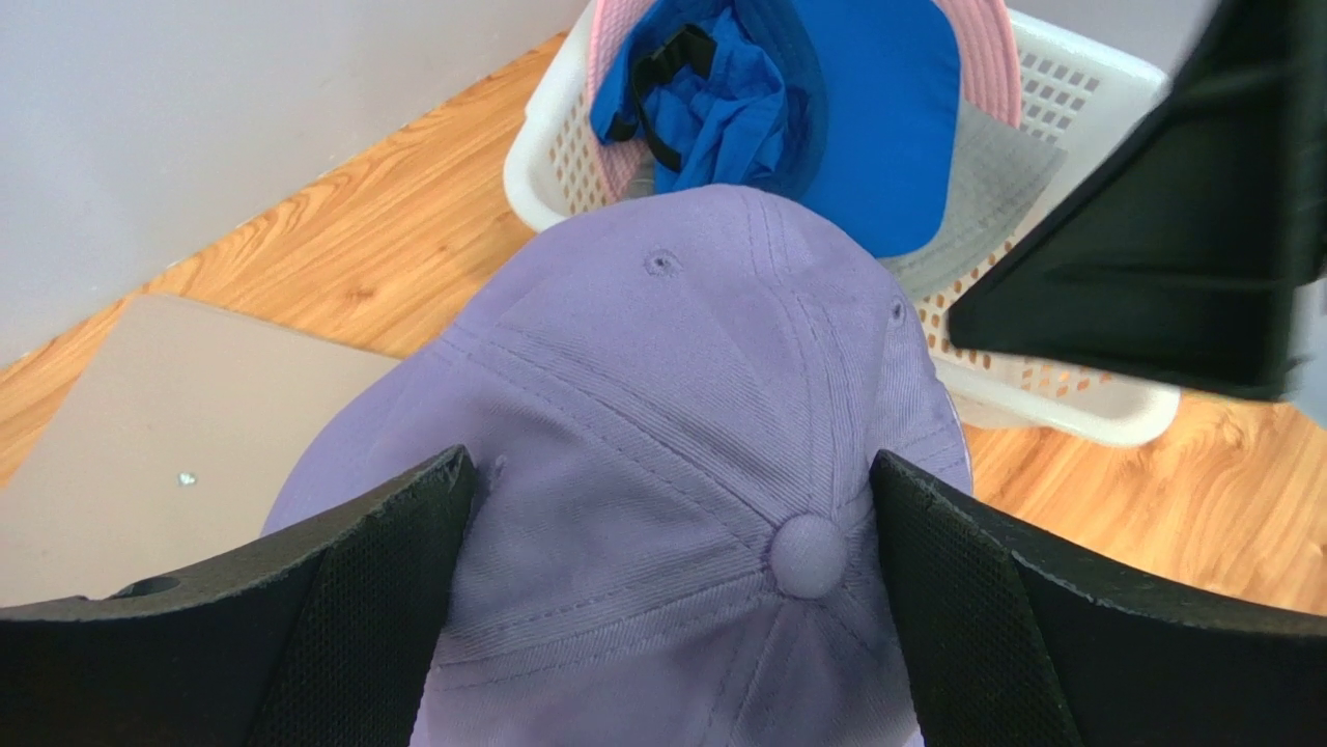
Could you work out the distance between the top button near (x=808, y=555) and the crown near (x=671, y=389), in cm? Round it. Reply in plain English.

From the top button near (x=808, y=555) to the crown near (x=671, y=389) it is 4 centimetres.

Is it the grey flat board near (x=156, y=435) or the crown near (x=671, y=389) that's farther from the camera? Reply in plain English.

Between the grey flat board near (x=156, y=435) and the crown near (x=671, y=389), the more distant from the lens is the grey flat board.

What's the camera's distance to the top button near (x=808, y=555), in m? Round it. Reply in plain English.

The top button near (x=808, y=555) is at a depth of 0.13 metres.

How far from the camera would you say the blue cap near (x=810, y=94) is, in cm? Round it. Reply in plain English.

The blue cap near (x=810, y=94) is at a depth of 41 centimetres.

